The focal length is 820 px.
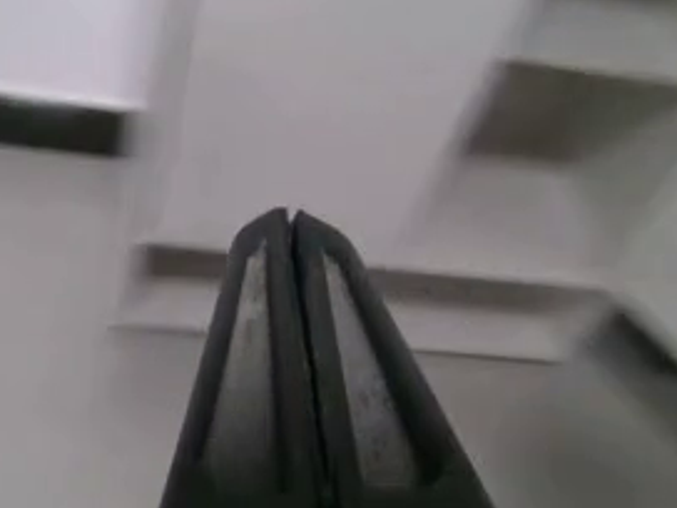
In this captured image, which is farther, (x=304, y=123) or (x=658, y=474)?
(x=658, y=474)

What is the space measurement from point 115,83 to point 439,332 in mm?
423

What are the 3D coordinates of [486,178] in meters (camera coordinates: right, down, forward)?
(0.142, -0.076, 0.844)

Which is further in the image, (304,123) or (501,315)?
(501,315)

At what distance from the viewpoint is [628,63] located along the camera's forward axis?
68.2 cm

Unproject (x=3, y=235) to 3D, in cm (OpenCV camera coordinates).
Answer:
(-33.4, -1.9, 76.4)

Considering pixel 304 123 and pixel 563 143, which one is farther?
pixel 563 143

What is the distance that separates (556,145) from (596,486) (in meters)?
0.350

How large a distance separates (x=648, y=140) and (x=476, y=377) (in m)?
0.281

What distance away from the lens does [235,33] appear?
0.513m

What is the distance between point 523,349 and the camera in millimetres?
894

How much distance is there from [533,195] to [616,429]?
25.9 cm

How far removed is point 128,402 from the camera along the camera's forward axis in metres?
0.707

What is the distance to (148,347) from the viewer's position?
745 millimetres

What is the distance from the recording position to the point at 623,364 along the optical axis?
0.937m

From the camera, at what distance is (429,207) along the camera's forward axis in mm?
792

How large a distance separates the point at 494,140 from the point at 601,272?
0.604 ft

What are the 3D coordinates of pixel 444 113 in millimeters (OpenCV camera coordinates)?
(72, -101, 601)

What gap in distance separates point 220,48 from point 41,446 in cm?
37.0

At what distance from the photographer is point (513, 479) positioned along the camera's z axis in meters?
0.796

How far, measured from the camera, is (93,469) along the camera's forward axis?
0.660 m
